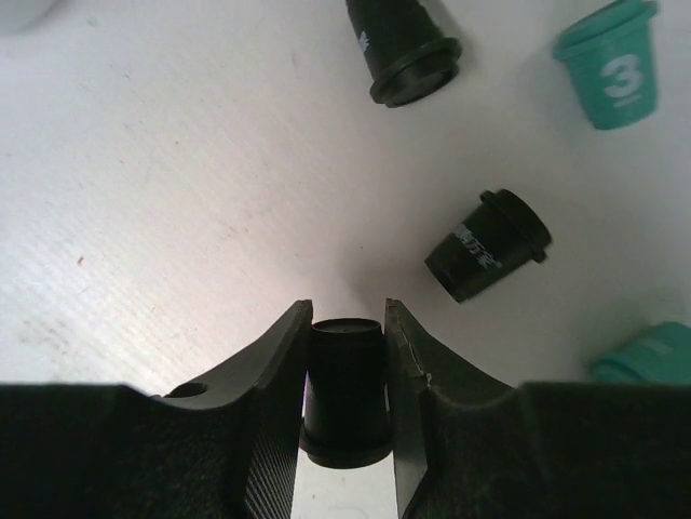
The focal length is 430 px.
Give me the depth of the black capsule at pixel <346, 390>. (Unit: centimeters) Approx. 12.7 cm
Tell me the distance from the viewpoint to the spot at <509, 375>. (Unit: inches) Approx. 8.0 in
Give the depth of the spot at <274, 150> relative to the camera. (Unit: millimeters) Approx. 173 mm
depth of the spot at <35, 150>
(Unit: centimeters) Approx. 16.2 cm
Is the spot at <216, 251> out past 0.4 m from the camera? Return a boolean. False
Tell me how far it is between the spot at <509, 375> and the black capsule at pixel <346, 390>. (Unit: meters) Approx. 0.110 m
